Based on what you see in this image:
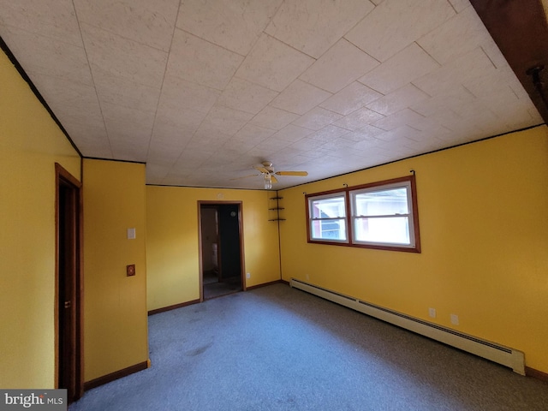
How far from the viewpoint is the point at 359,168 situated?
11.4 feet

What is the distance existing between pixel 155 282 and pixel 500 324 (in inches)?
194

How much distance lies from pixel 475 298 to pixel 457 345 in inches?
24.0

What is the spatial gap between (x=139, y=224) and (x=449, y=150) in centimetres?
384

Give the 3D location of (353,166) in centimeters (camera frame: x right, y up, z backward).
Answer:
(125, 62, -335)

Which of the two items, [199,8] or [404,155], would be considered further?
[404,155]

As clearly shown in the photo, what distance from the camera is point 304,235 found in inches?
189

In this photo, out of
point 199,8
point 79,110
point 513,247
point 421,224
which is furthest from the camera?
point 421,224

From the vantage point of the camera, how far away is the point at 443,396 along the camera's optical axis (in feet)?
6.19

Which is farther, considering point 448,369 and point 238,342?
point 238,342

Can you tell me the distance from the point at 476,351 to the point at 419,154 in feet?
7.73

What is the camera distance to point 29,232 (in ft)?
3.59

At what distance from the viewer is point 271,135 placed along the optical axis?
6.44ft

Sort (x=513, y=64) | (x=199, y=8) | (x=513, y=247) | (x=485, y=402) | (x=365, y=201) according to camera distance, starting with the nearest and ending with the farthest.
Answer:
1. (x=199, y=8)
2. (x=513, y=64)
3. (x=485, y=402)
4. (x=513, y=247)
5. (x=365, y=201)

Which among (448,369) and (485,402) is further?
(448,369)

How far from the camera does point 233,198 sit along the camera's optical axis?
16.3 ft

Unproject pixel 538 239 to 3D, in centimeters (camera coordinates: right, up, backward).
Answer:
(250, -32, -200)

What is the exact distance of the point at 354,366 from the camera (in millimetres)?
2309

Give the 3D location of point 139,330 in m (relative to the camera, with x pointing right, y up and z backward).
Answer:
(-1.56, -1.45, -2.44)

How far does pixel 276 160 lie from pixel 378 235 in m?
2.06

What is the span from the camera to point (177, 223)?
169 inches

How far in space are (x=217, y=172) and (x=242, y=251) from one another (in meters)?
2.33

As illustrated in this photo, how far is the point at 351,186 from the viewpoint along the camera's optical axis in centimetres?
374
